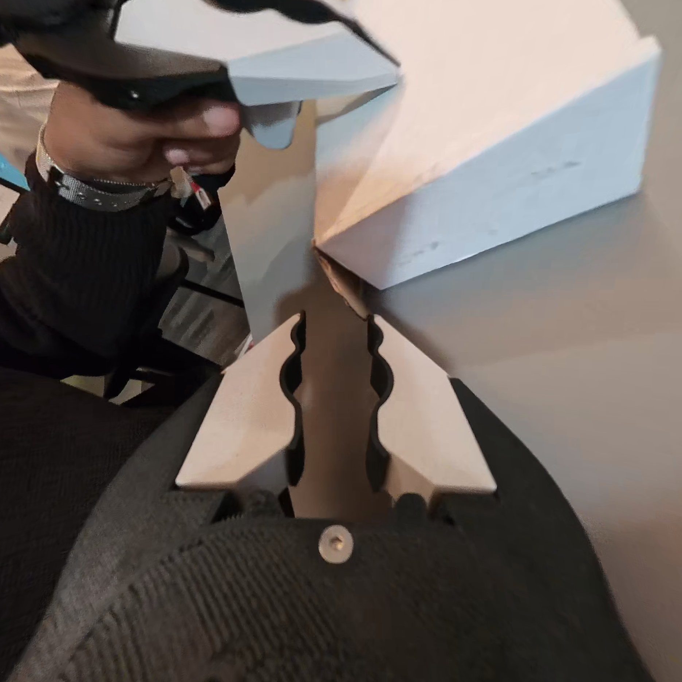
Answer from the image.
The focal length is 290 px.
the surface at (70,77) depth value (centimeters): 10.4
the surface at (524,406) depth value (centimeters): 11.0
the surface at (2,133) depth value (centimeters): 79.2
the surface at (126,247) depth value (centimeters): 23.9
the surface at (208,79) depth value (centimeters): 10.6
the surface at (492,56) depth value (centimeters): 9.3
